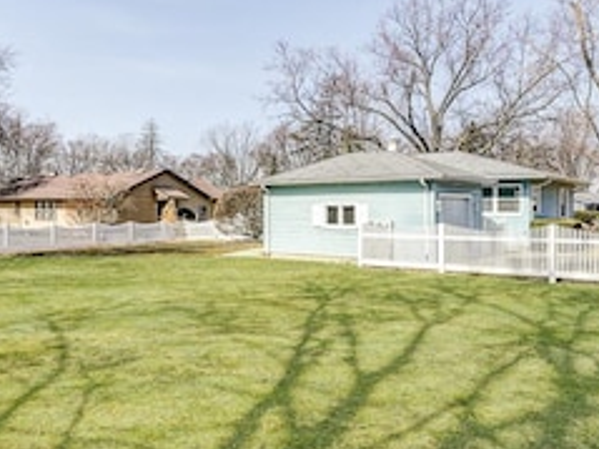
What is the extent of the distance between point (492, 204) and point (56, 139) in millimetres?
40176

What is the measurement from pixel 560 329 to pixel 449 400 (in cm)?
410

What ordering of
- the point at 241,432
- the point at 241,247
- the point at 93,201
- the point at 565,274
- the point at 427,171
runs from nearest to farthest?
the point at 241,432 < the point at 565,274 < the point at 427,171 < the point at 241,247 < the point at 93,201

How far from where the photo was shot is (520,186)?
2681 cm

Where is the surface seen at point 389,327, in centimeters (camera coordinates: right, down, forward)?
(107, 128, 956)

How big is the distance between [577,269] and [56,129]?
4762 cm

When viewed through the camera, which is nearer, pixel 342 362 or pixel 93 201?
pixel 342 362

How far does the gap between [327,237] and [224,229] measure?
44.5ft

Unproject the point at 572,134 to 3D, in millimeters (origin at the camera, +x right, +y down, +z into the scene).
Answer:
(17346, -5932, 51034)

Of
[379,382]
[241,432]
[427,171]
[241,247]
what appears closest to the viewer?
[241,432]

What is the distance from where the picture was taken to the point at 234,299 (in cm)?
1207

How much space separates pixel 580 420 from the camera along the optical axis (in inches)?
226

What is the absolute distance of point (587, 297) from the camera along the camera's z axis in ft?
42.7

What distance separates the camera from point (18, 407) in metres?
5.46

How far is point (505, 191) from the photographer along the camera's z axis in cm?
2716

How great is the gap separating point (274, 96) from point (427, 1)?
28.0 ft

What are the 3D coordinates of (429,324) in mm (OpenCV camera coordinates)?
(1600, 1275, 9844)

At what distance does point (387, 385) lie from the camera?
653cm

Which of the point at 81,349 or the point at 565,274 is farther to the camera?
the point at 565,274

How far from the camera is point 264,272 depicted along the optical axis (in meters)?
17.5

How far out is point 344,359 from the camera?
24.6 feet

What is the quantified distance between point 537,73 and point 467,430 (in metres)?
31.3
